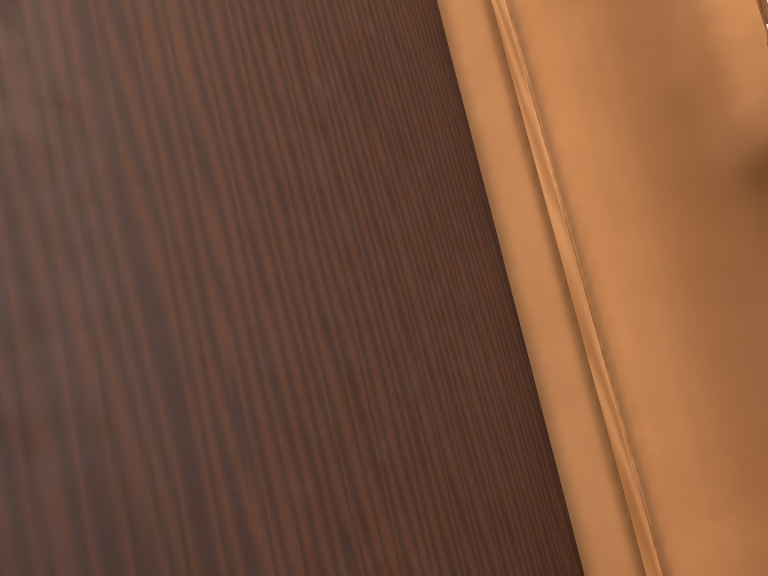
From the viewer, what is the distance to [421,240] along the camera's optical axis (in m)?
1.084

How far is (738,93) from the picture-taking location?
1.020 m

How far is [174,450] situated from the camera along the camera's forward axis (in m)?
0.579

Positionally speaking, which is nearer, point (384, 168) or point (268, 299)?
point (268, 299)

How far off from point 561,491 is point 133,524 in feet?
3.612

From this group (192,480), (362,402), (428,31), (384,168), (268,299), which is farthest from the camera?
(428,31)

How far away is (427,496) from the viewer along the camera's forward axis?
0.894 meters

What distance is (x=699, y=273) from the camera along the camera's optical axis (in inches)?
42.58

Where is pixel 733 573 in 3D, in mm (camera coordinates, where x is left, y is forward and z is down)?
(-763, 1074, 623)

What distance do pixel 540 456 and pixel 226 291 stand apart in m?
0.944

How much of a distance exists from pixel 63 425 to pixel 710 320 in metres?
1.188

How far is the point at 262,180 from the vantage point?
2.563ft

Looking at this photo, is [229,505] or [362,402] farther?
[362,402]

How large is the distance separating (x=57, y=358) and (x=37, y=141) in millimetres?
244

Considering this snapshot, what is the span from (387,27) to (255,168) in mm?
650

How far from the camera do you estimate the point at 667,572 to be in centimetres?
115.6

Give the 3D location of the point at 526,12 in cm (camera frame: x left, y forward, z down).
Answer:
(-37.4, 129.1, -72.3)

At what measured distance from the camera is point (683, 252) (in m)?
1.098

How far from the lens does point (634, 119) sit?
114.5 centimetres

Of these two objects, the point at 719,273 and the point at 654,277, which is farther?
the point at 654,277

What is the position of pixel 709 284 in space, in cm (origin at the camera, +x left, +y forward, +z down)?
(-70.9, 107.1, -0.8)

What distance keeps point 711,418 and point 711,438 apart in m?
0.045

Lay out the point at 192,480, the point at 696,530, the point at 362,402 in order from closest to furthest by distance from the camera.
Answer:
the point at 192,480 < the point at 362,402 < the point at 696,530
